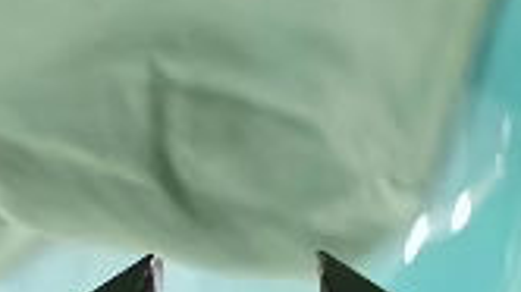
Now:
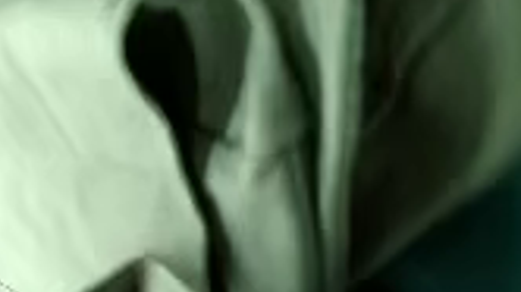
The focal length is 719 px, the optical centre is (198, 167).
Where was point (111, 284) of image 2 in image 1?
on the gripper
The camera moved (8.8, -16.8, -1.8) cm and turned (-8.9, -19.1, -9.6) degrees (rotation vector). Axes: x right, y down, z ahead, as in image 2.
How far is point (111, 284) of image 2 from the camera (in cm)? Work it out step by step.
Match in image 1: it moves with the camera, so can't triangulate
Depth ≈ 14.7 cm
